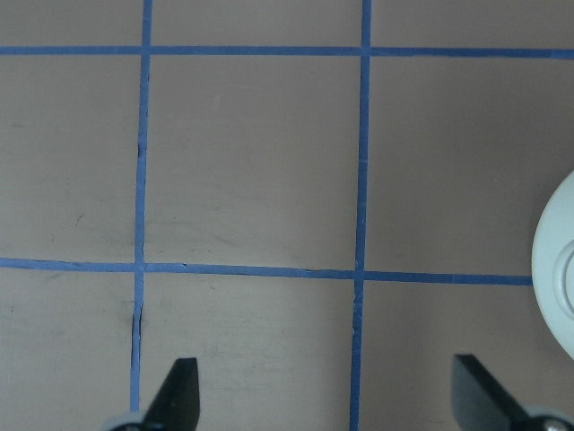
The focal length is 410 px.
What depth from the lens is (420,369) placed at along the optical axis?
43.9cm

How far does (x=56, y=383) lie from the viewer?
464mm

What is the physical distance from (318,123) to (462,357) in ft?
1.122

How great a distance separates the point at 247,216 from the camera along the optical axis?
17.80 inches

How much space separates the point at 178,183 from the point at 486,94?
0.343 metres

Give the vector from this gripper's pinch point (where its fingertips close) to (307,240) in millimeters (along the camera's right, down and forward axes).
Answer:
(6, -31, 287)

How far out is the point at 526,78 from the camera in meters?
0.434

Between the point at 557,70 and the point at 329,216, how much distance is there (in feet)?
0.928

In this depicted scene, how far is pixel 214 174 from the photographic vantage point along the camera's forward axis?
454 millimetres

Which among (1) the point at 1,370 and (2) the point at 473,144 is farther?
(1) the point at 1,370

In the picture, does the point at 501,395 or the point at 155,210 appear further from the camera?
the point at 155,210

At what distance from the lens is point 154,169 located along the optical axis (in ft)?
1.504

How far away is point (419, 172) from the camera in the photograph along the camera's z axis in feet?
1.446

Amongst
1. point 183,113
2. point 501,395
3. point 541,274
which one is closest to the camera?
point 501,395

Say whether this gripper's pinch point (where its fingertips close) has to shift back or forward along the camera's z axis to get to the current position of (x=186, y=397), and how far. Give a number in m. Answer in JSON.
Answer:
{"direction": "back", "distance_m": 0.031}

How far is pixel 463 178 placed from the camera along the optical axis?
0.438 meters

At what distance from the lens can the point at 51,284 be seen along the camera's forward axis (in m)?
0.465

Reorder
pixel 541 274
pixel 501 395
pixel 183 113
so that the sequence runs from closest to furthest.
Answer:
1. pixel 501 395
2. pixel 541 274
3. pixel 183 113

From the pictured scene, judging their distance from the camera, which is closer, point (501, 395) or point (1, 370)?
point (501, 395)

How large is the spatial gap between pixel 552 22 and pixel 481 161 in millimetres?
163

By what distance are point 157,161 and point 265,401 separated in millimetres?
288

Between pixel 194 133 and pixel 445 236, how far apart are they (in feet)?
0.960

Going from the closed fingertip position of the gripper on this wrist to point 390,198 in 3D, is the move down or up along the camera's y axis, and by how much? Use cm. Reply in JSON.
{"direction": "up", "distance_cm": 7.5}

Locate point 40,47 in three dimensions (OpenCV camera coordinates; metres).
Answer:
(-0.282, -0.189, 0.466)

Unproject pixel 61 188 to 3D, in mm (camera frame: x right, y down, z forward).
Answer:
(-258, -30, 465)

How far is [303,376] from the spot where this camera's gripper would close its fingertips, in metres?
0.309

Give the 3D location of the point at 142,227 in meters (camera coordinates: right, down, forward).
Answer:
(-0.165, 0.014, 0.459)
